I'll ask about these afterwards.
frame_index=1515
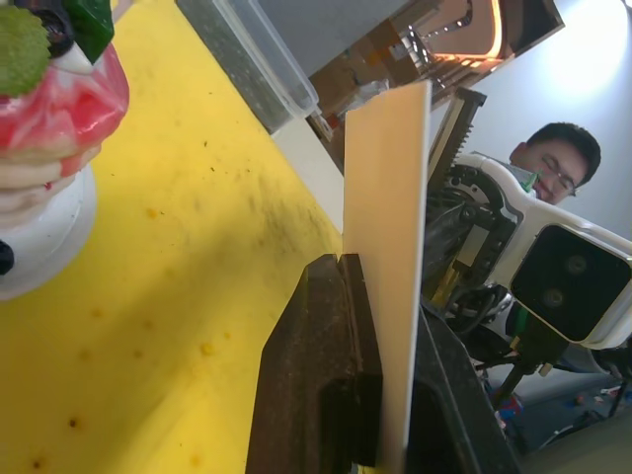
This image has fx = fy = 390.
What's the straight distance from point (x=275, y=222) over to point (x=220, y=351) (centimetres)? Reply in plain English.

They're about 12.8 centimetres apart.

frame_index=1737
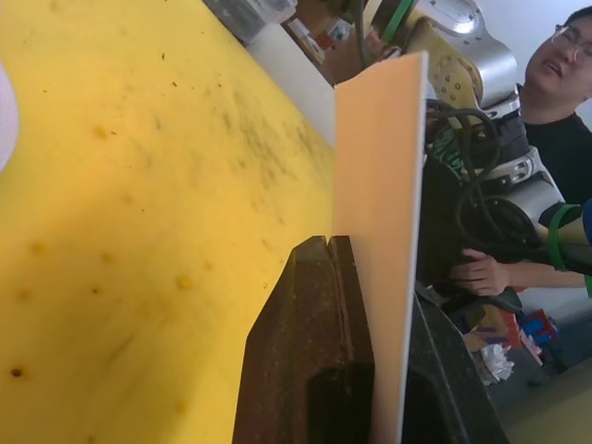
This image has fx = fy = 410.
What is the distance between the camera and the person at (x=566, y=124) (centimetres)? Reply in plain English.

That's 91.5 centimetres.

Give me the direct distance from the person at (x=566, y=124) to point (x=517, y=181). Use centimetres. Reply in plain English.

About 69.7 centimetres apart.

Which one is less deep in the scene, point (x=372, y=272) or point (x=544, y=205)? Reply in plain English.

Point (x=372, y=272) is nearer.

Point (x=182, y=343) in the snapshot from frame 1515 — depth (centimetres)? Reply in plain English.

It's 17.0 centimetres away.

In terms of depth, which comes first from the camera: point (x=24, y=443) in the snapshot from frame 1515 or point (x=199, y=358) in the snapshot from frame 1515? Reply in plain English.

Going with point (x=24, y=443) in the snapshot from frame 1515.

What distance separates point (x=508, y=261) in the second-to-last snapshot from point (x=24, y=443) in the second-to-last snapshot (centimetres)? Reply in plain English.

~18.6 centimetres

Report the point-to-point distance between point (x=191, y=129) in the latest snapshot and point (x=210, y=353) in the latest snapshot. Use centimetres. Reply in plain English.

About 12.4 centimetres.

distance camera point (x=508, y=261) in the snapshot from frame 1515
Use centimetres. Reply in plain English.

That's 17.5 centimetres.

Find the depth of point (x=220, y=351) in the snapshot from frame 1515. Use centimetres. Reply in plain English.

It's about 18.7 centimetres away.

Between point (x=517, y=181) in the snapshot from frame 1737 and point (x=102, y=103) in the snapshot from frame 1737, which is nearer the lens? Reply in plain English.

The nearer one is point (x=102, y=103) in the snapshot from frame 1737.

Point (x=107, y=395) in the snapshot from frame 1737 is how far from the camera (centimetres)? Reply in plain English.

Approximately 11.9 centimetres.

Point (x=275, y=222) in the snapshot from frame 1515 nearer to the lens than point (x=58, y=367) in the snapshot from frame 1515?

no

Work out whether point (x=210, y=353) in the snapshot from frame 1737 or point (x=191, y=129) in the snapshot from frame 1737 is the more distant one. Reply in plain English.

Looks like point (x=191, y=129) in the snapshot from frame 1737.

